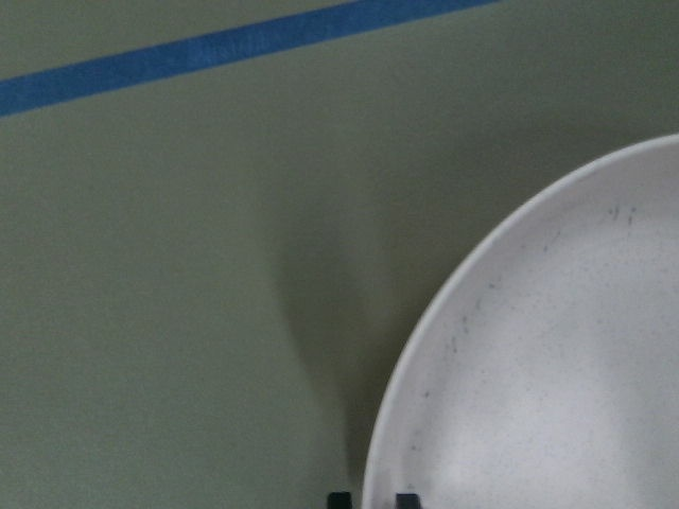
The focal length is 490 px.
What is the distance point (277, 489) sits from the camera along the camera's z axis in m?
0.17

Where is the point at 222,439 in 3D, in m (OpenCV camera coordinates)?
(-0.039, 0.060, 0.163)

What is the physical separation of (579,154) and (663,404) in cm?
9.4

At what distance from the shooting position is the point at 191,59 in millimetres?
152

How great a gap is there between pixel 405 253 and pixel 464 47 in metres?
0.07

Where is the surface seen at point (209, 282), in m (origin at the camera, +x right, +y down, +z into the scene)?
(-0.042, 0.008, 0.158)

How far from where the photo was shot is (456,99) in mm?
166

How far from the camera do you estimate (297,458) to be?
0.550 feet

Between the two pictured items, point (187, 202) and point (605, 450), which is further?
point (605, 450)

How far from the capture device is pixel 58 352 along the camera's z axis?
0.15 m

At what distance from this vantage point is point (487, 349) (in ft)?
0.55

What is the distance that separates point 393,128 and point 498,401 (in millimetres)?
100

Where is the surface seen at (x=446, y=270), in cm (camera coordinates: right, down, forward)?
(3.7, 0.5, 17.0)

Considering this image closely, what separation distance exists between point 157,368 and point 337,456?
0.07 meters

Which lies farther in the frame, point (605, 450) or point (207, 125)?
point (605, 450)

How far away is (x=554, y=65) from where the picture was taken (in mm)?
170

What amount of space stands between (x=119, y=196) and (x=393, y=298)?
9.3 centimetres

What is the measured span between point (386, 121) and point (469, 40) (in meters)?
0.04

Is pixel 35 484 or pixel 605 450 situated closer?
pixel 35 484

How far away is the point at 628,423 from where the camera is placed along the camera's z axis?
0.576ft

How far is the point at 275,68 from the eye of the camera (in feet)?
0.51
